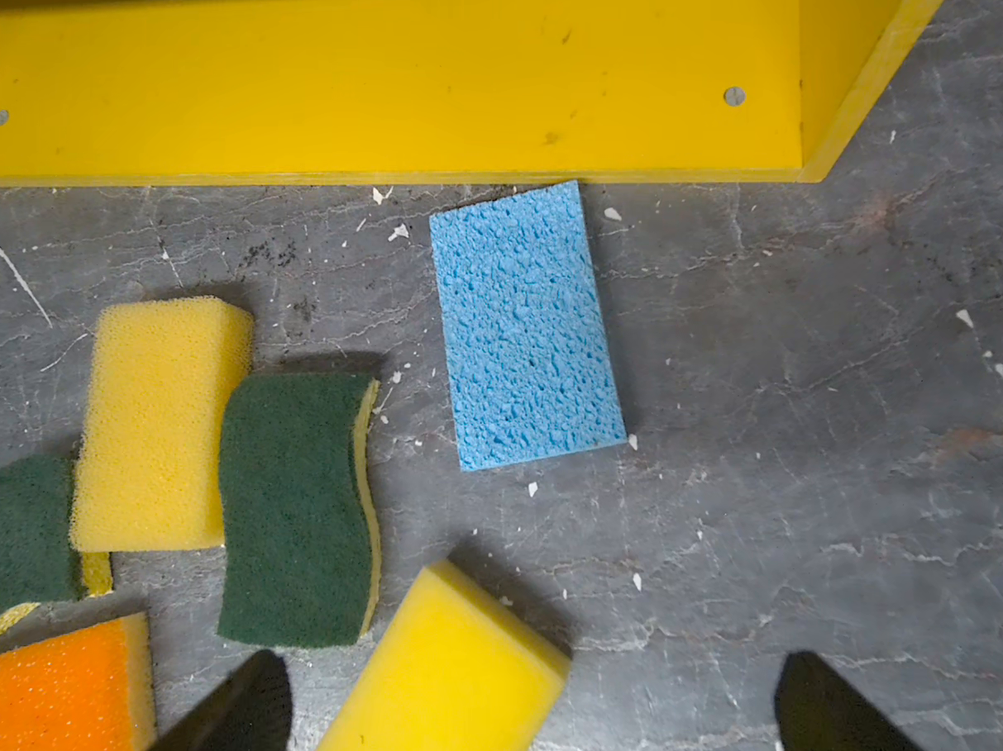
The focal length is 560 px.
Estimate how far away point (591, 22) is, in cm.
28.6
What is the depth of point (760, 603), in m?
0.234
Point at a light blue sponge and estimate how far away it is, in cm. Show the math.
Location: (533, 393)
Opposite edges: (495, 201), (544, 456)
Size in pixels = √((544 − 495)² + (456 − 201)²) = 260 px
Actual size ≈ 11.8 cm
Distance = focal length × actual size ÷ size in pixels = 560 × 11.8 ÷ 260 = 25.4 cm
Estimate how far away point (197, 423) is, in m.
0.263
